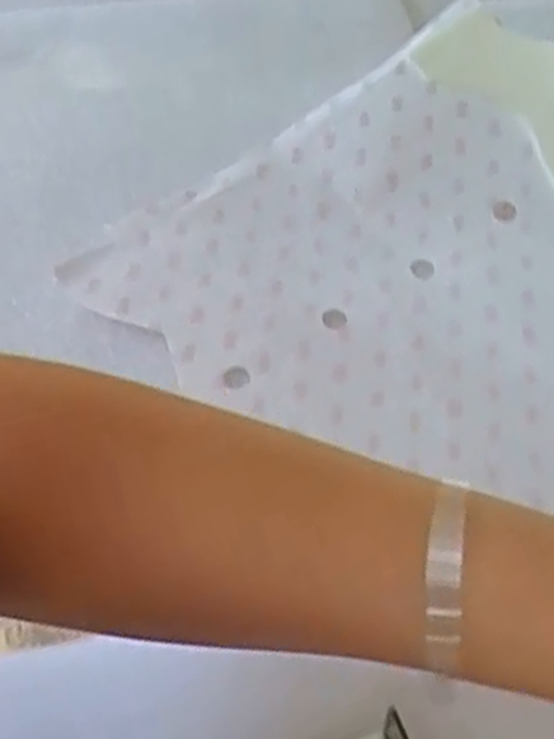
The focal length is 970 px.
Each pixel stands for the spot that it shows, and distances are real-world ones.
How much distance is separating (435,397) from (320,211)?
0.12 meters

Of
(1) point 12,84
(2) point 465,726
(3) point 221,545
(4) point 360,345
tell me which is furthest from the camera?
(1) point 12,84

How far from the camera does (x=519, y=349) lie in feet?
1.44

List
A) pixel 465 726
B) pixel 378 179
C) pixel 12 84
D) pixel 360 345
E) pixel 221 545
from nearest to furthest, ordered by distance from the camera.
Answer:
1. pixel 221 545
2. pixel 465 726
3. pixel 360 345
4. pixel 378 179
5. pixel 12 84

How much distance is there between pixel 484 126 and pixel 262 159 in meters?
0.12

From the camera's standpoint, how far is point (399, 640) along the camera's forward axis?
236 millimetres

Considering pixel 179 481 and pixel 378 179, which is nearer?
pixel 179 481

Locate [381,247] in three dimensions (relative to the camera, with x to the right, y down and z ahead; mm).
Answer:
(52, -59, 478)

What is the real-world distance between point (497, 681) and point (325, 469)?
0.07m

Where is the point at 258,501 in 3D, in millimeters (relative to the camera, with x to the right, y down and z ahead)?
(-4, 34, 247)

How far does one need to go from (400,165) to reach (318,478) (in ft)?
0.93

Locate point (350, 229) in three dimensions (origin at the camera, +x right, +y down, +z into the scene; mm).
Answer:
(37, -69, 486)

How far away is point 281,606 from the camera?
23.8cm

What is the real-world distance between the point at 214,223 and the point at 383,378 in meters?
0.12

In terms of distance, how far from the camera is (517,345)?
0.44m

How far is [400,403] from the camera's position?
16.77 inches

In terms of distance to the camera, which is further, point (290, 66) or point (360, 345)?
point (290, 66)

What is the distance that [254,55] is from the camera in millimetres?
590

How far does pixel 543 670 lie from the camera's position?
230 millimetres

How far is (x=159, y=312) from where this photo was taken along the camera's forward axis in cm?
44.9

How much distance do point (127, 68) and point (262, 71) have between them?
0.255 feet

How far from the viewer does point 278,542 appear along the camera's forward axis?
238 mm
